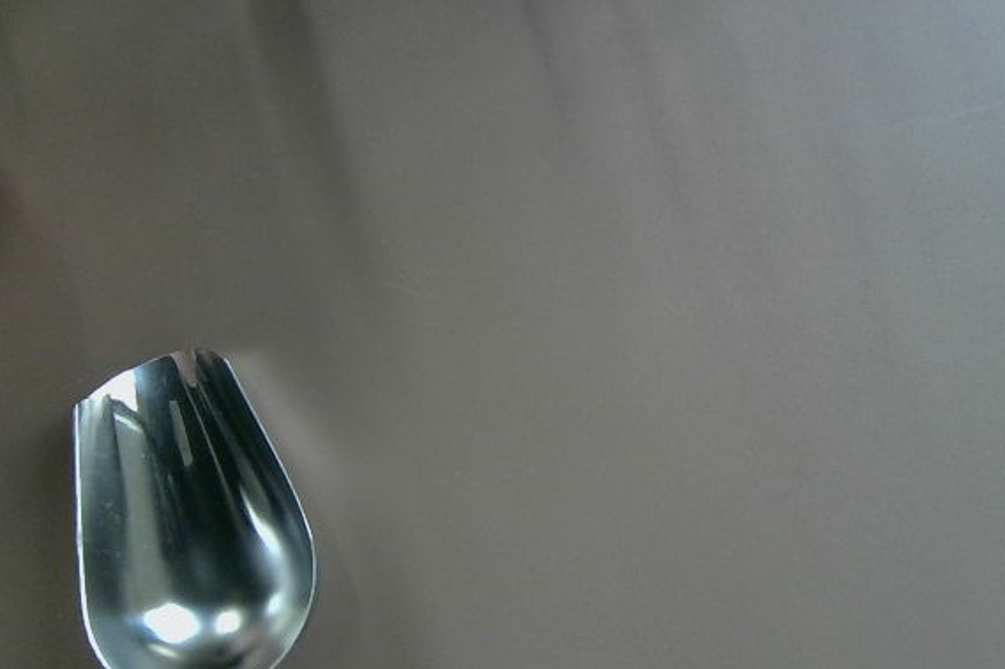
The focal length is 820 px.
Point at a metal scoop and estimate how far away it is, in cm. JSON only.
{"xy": [196, 563], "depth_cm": 34.5}
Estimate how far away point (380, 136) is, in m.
0.39
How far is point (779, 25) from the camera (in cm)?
39.6
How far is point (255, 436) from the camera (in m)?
0.35
